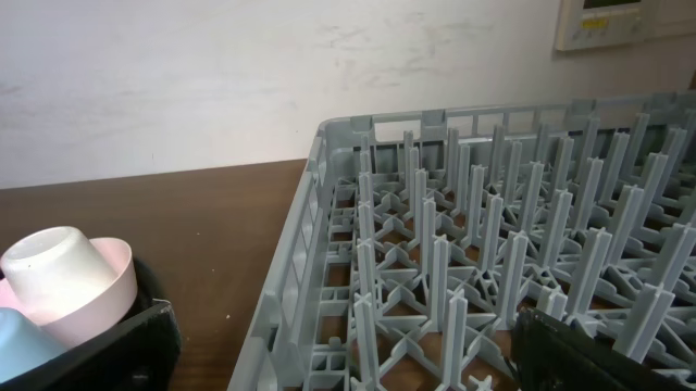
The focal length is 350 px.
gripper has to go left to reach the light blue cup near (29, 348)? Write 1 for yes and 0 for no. 1
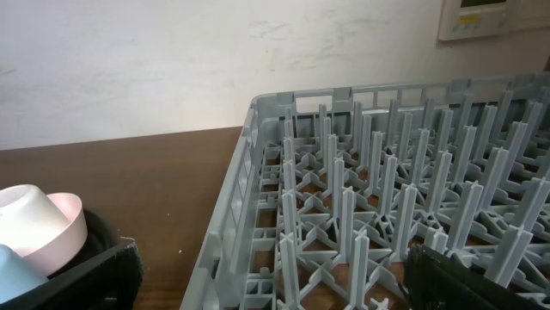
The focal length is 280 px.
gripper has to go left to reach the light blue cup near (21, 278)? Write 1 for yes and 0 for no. 1
